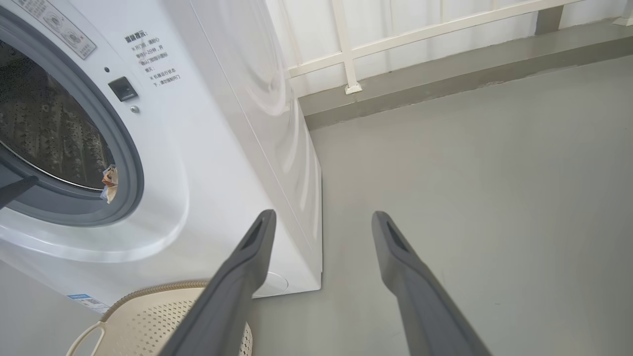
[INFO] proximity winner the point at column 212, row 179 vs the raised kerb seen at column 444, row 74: point at column 212, row 179
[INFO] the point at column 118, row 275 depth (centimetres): 45
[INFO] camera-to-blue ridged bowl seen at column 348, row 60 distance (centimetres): not in the image
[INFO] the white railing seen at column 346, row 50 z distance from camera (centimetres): 92
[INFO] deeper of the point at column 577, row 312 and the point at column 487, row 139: point at column 487, row 139
